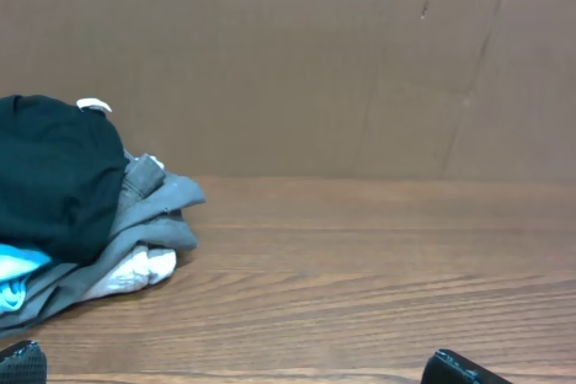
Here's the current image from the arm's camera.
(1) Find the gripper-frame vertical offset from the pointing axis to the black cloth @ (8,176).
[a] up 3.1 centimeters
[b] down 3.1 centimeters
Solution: [b] down 3.1 centimeters
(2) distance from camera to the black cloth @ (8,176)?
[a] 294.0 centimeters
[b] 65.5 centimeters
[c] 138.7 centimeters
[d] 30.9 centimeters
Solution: [d] 30.9 centimeters
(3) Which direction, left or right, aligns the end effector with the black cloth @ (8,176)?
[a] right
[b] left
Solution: [b] left
